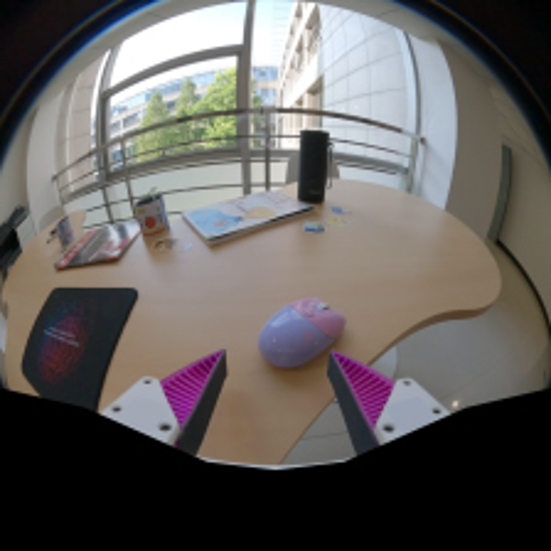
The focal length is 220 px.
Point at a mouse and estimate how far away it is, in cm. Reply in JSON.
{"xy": [303, 328], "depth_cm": 20.2}
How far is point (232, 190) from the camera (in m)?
1.691
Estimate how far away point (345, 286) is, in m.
0.304
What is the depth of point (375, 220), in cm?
50.9
